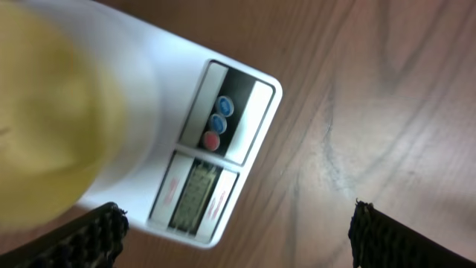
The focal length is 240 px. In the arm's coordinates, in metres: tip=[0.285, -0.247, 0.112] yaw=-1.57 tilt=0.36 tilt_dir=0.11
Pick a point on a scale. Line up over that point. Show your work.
Scale: at (204, 100)
Spot straight below the gripper: (243, 164)
Offset right in the picture ≈ -0.030 m
Offset up in the picture ≈ 0.051 m
Picture right, in the arm's axes = (cos(yaw), sin(yaw)) = (cos(-1.57), sin(-1.57)) = (0.001, -1.000)
Picture up, in the arm's axes = (-sin(yaw), cos(yaw)) = (1.000, 0.001)
Move = offset right × picture right + offset up × picture up = -0.030 × (0.001, -1.000) + 0.051 × (1.000, 0.001) = (0.051, 0.030) m
Goal = tip + move = (0.285, -0.247) + (0.051, 0.030) = (0.336, -0.217) m
Distance to move = √(0.051² + 0.030²) = 0.059 m
Lined up before moving (within 0.02 m)? 0.059 ≥ 0.02, so no
